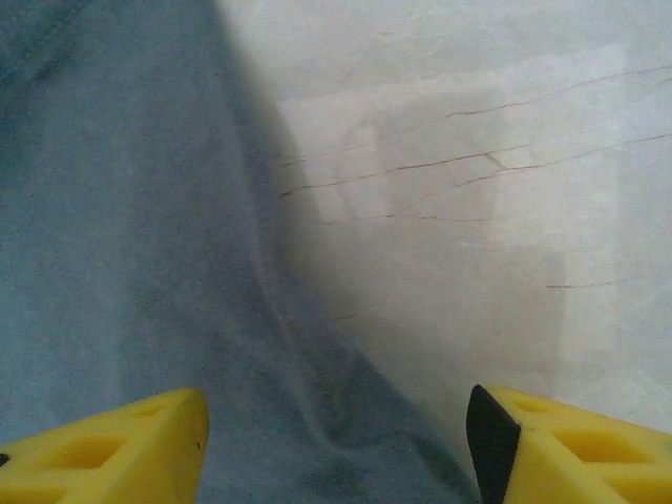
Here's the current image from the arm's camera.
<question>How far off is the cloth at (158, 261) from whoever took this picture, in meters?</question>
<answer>About 0.114 m</answer>
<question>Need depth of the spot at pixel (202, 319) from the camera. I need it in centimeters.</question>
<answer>About 11.6 cm</answer>
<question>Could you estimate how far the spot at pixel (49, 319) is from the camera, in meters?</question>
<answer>About 0.128 m</answer>
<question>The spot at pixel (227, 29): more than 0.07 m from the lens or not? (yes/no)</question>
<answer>Yes</answer>
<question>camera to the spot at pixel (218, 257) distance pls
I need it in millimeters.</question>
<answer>About 109 mm</answer>
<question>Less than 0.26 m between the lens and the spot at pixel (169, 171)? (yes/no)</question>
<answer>Yes</answer>
